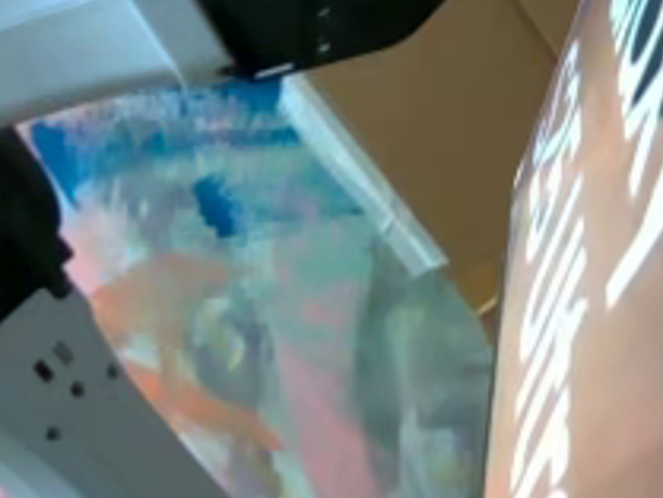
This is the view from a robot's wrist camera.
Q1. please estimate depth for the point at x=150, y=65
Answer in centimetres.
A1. 28.4 centimetres from the camera.

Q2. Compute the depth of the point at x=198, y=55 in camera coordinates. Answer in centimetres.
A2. I'd estimate 27.4 centimetres.

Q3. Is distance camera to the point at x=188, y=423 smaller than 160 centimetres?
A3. yes

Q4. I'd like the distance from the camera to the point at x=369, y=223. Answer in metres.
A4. I'd estimate 1.012 metres.

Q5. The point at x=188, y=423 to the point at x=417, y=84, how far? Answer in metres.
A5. It's about 0.475 metres.

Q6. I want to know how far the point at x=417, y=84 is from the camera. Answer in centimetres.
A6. I'd estimate 92.8 centimetres.

